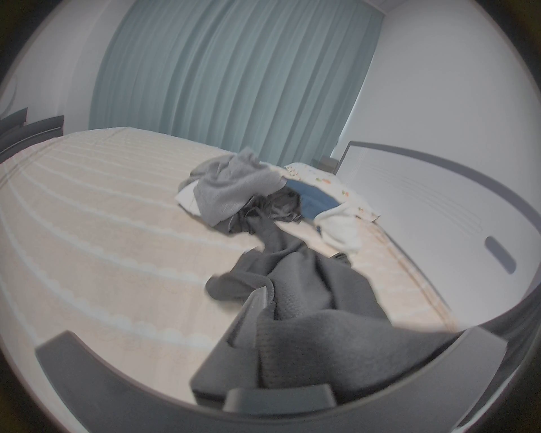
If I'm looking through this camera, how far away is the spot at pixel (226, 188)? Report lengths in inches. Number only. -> 9.8
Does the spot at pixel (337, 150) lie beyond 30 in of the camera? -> Yes.
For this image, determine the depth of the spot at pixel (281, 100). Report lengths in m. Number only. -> 1.160
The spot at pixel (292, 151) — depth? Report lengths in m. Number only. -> 1.454
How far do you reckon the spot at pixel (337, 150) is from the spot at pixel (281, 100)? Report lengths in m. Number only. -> 0.744
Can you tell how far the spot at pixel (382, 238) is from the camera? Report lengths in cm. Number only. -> 56.5
